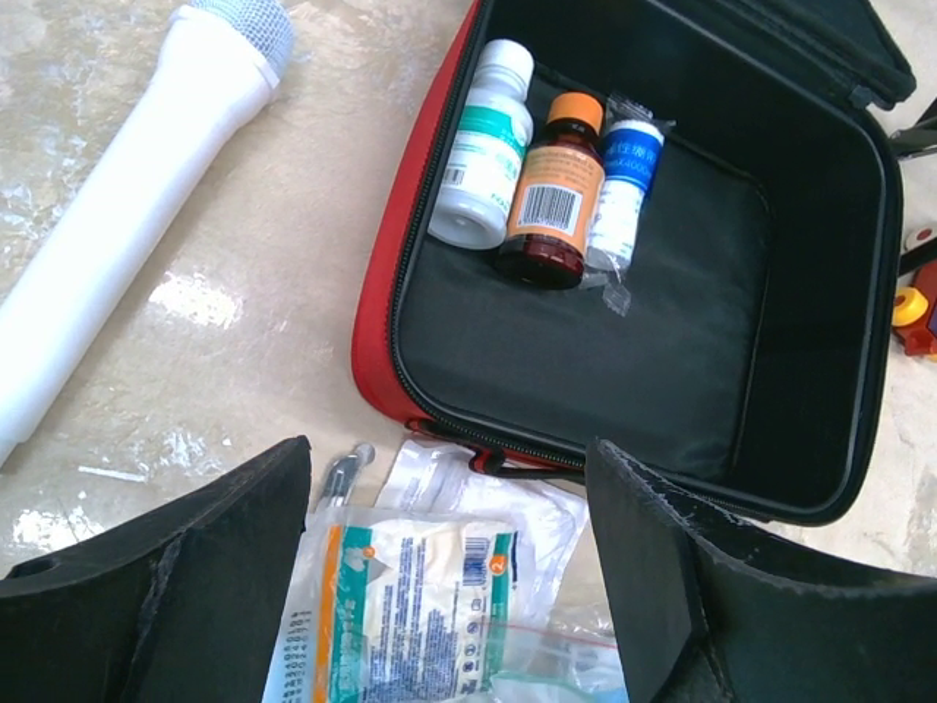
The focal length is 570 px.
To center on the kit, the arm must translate right.
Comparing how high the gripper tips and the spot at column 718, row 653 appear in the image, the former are higher.
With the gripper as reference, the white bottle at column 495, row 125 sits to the right.
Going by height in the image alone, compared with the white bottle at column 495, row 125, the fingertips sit lower.
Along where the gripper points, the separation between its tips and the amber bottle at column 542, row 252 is 13.7 centimetres.
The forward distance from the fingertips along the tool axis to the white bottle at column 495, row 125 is 17.6 centimetres.
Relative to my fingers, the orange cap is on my right.
